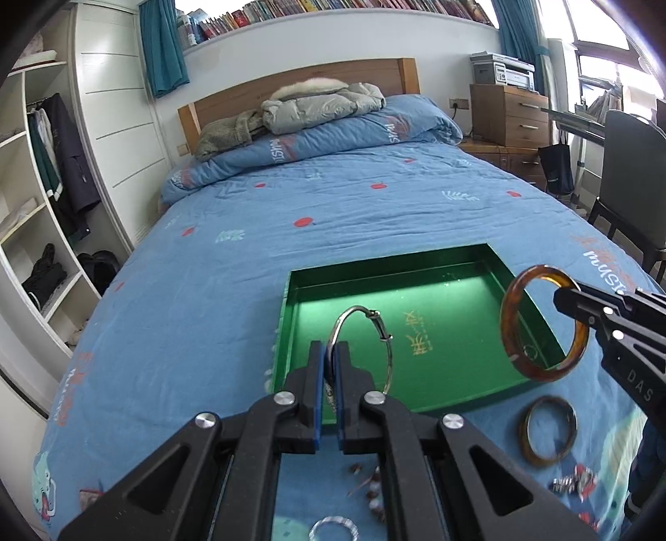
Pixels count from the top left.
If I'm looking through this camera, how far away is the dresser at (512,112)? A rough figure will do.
Close to 103 centimeters.

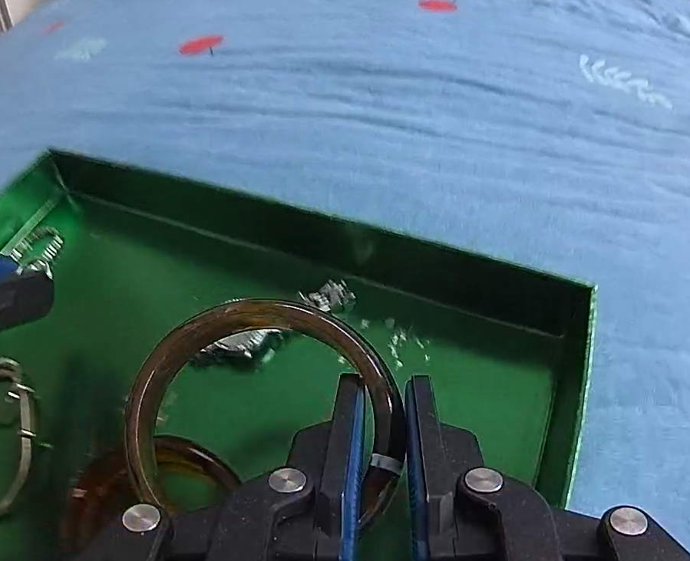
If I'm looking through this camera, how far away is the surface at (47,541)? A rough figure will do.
Close to 13 centimeters.

